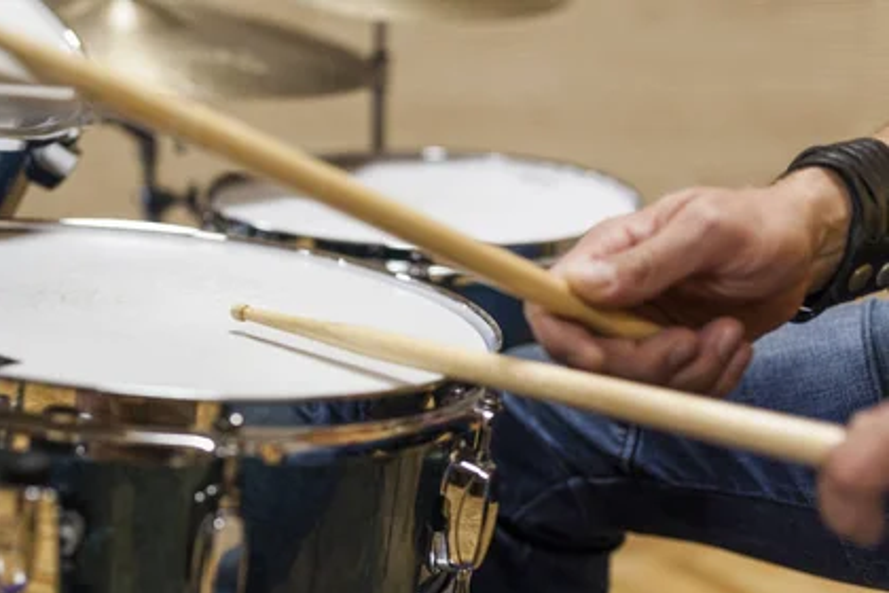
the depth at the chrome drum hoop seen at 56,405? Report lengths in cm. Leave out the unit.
100.3

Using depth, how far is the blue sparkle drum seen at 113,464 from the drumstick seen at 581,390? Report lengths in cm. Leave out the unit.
23.4

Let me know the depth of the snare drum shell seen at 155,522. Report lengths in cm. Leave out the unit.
102.5

